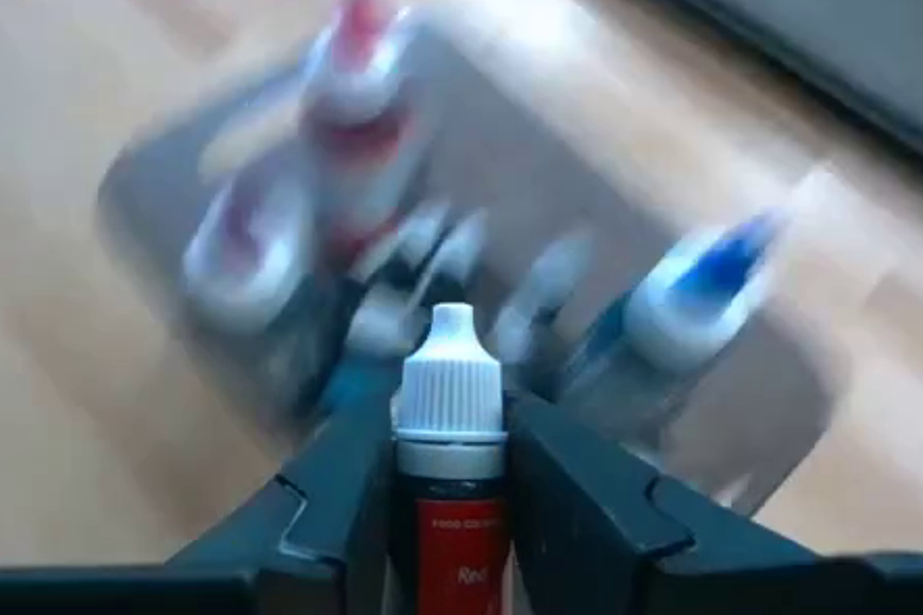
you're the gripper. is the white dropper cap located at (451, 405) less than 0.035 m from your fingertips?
Yes
